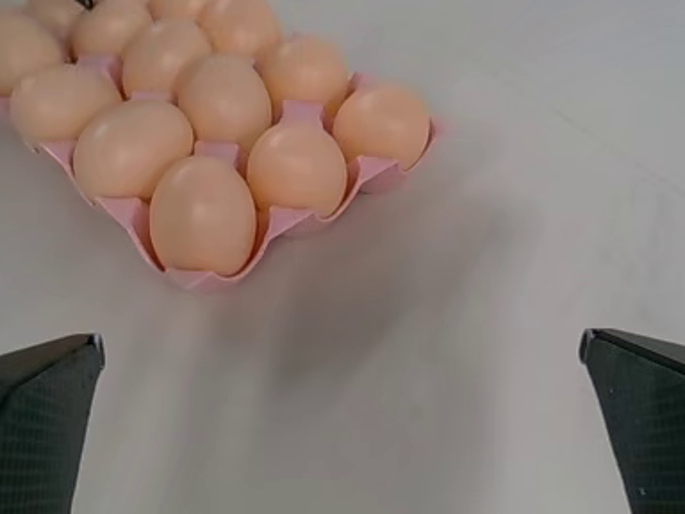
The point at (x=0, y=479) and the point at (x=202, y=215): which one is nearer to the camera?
The point at (x=0, y=479)
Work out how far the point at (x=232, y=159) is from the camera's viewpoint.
About 28.5 cm
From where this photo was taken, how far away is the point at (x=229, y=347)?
About 25.8 cm
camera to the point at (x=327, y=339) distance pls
About 26.2 cm
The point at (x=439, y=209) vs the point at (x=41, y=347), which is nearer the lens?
The point at (x=41, y=347)
